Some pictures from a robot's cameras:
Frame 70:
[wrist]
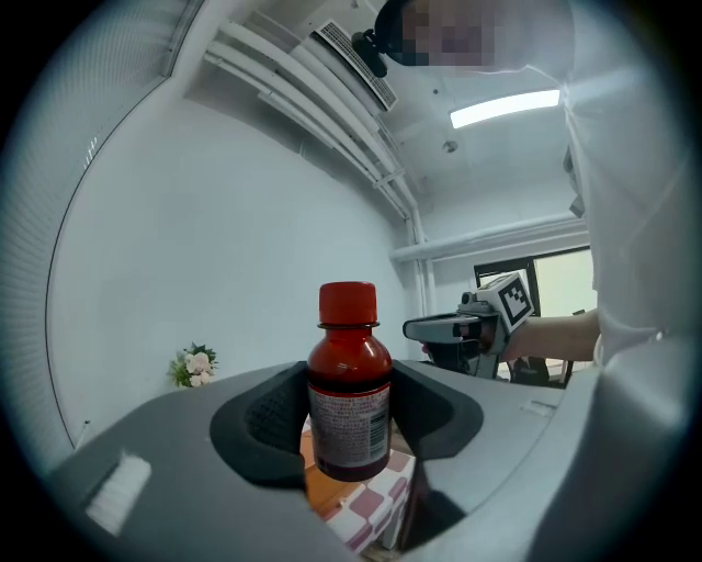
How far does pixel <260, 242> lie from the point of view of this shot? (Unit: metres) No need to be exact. About 0.9 m.
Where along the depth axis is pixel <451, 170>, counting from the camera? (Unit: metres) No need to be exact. About 2.2 m.
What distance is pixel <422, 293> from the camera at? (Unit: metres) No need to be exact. About 2.4 m.
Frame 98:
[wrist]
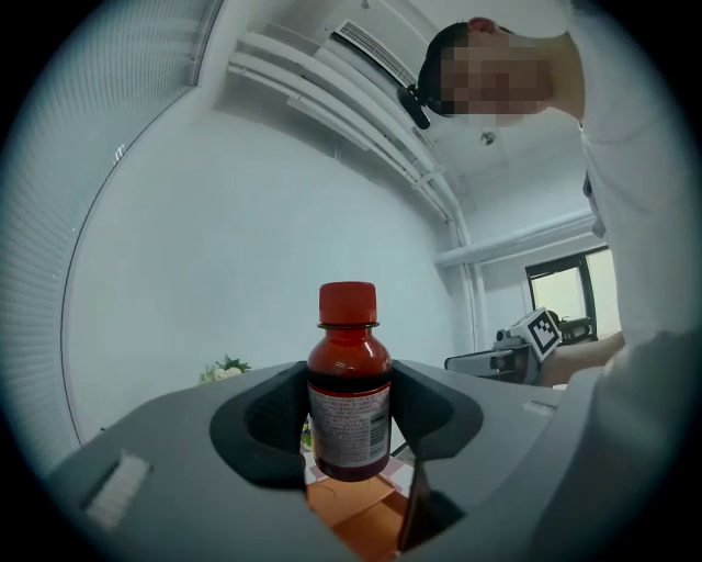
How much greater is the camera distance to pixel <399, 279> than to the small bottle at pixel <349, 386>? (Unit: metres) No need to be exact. About 1.4 m.
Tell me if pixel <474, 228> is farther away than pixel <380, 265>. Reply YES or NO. YES.
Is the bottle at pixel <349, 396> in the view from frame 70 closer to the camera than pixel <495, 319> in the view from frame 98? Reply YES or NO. YES.
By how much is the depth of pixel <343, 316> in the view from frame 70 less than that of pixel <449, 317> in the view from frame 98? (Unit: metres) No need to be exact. 2.1 m.
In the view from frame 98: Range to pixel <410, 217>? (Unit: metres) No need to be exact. About 1.9 m.
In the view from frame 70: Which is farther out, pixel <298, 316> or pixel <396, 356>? Pixel <396, 356>.
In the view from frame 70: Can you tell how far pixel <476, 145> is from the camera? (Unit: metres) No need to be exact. About 1.6 m.
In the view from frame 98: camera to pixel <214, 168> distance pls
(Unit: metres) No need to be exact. About 0.6 m.
